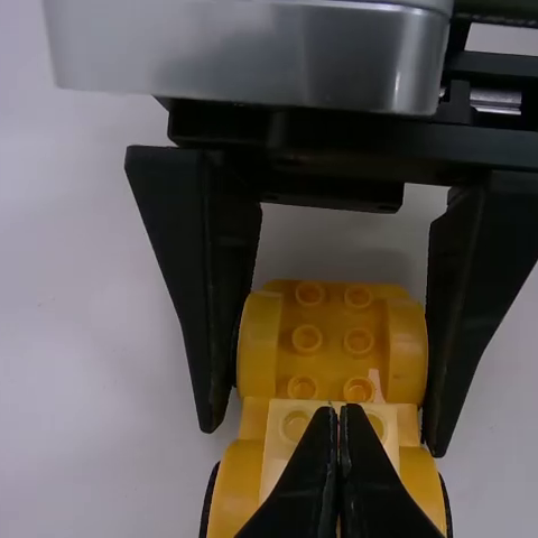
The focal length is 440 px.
Operator: If you want to line up with the pale yellow brick at (291, 430), is it a left or a right move?
Robot: Left.
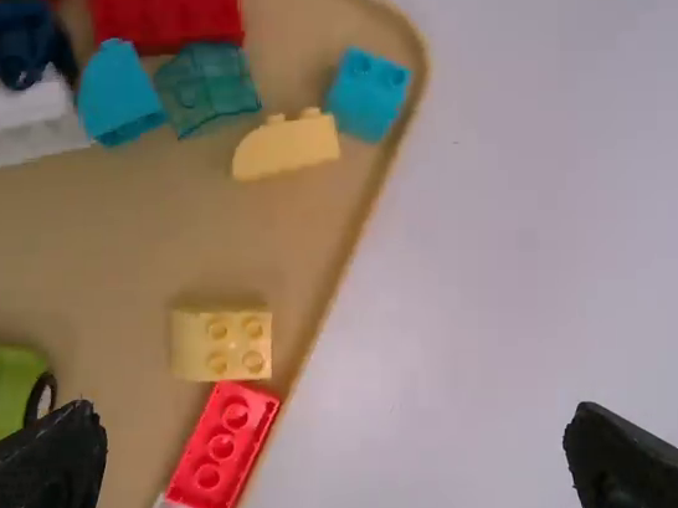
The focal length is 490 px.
Operator: If you want to line up with the tan tray at (60, 262), is it a left or a right move?
Robot: Left.
